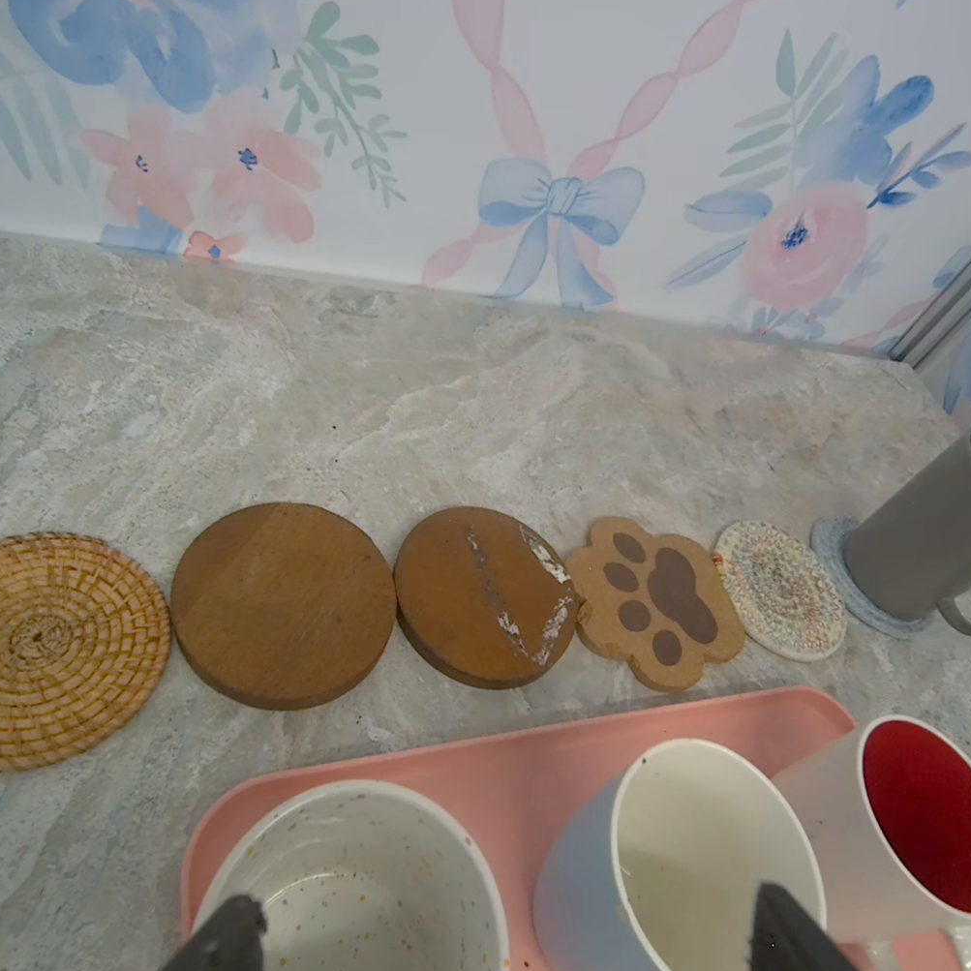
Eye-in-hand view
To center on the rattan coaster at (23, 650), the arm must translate left.
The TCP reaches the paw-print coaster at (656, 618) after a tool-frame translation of 3.8 inches right, 5.0 inches down and 10.8 inches forward.
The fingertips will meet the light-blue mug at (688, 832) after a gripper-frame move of 3.1 inches right, 5.2 inches down and 5.1 inches forward.
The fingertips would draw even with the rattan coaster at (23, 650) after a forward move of 6.6 inches.
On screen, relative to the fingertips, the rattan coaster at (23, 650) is higher.
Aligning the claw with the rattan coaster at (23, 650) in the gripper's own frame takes 8.0 inches left and 2.9 inches down.
